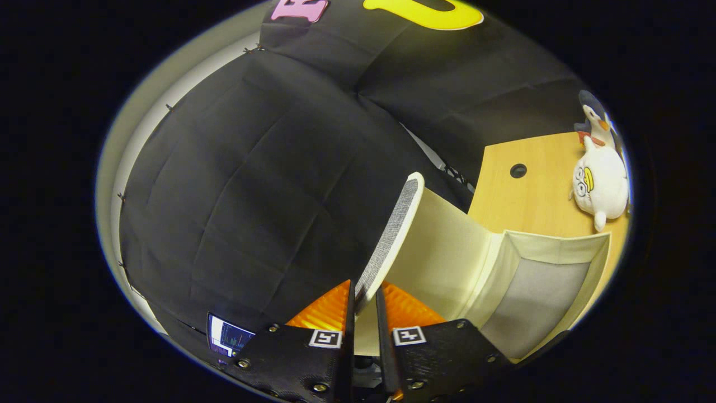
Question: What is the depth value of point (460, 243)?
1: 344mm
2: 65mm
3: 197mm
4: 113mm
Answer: 3: 197mm

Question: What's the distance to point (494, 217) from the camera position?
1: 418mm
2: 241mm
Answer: 1: 418mm

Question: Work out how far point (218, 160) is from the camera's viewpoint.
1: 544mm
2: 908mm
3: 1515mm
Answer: 1: 544mm

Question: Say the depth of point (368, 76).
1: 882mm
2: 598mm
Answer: 2: 598mm

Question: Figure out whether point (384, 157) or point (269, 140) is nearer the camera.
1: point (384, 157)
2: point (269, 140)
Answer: 2: point (269, 140)

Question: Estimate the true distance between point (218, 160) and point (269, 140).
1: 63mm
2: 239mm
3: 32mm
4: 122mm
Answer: 2: 239mm

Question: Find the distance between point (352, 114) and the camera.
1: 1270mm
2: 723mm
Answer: 2: 723mm

